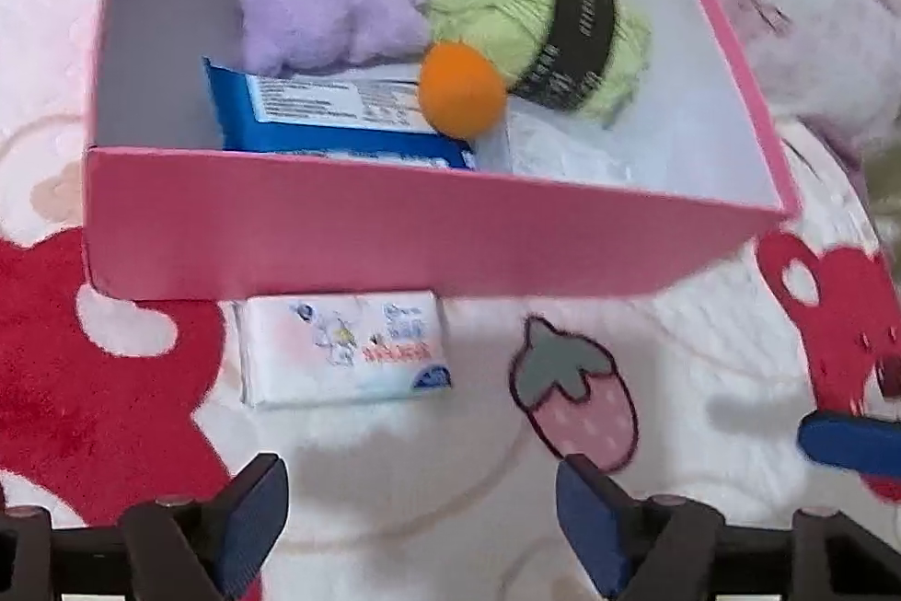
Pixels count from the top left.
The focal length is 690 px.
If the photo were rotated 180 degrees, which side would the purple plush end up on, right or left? right
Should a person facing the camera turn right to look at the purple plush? yes
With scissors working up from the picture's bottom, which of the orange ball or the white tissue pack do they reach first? the white tissue pack
